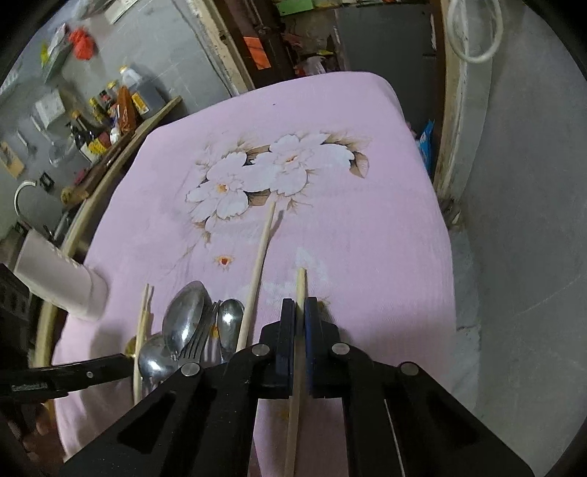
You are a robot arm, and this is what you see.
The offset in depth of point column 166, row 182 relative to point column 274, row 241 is 4 inches.
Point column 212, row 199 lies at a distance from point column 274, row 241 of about 4 inches.
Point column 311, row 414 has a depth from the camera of 4 inches.
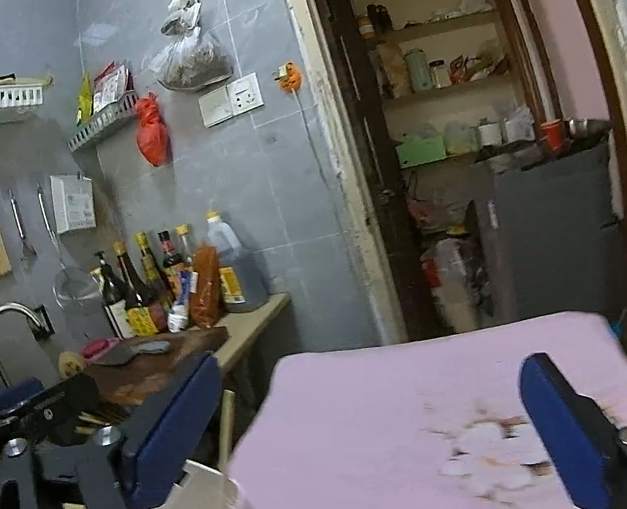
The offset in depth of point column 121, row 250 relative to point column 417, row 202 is -39 inches.
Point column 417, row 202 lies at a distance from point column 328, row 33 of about 48 inches.
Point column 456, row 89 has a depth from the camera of 73 inches.
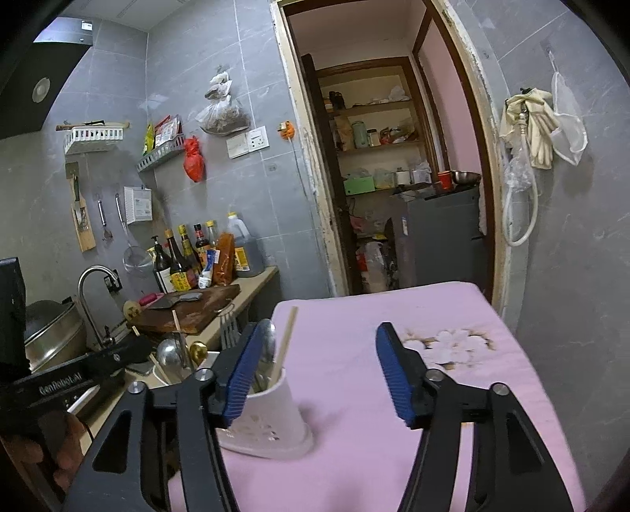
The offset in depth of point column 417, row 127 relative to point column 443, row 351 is 54 inches.
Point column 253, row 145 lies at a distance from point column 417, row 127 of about 64 inches.
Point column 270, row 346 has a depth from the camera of 10 inches.
